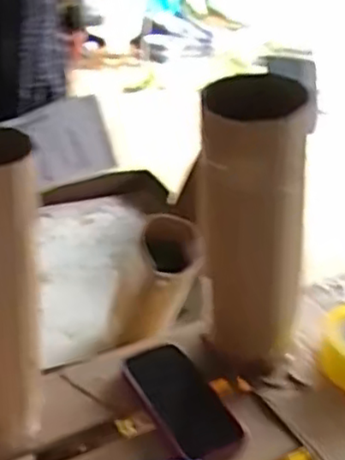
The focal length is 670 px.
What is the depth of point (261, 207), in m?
0.683
